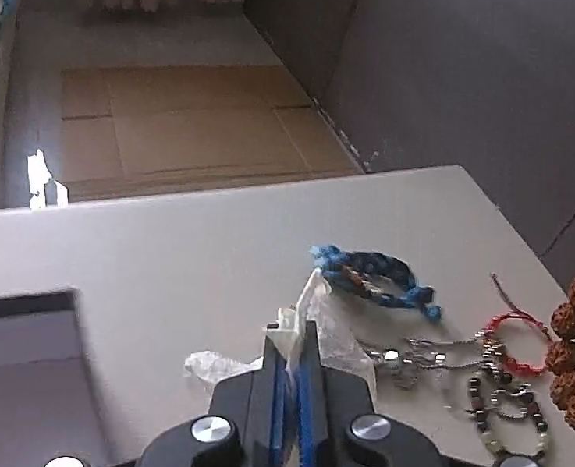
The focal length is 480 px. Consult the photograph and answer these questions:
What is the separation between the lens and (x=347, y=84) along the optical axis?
118.2 cm

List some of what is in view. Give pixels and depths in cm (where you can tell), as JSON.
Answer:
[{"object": "blue braided bracelet", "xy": [381, 275]}, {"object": "table", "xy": [151, 247], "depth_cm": 29.1}, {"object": "red cord bracelet", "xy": [518, 341]}, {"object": "small clear plastic bag", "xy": [331, 330]}]

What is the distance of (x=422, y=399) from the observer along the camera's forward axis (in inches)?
10.30

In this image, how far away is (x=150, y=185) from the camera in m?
0.97

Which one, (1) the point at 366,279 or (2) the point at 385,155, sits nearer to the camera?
(1) the point at 366,279

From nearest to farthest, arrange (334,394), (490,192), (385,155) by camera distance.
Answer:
(334,394)
(490,192)
(385,155)

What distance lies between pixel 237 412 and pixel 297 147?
3.663ft

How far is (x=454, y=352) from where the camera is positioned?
0.29 metres

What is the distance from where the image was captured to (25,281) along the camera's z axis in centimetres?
24.8

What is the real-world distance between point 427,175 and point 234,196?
180 millimetres

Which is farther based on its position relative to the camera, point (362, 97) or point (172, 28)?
point (172, 28)

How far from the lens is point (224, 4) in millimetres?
1672

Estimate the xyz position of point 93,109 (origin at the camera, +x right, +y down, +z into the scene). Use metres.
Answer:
(-0.483, -0.304, 1.096)

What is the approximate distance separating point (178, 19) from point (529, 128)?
129.0 cm

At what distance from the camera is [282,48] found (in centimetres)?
146.8

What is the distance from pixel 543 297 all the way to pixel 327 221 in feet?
0.60

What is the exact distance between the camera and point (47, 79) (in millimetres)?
1138

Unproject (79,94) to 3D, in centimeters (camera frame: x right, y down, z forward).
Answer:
(-54.2, -35.5, 112.6)
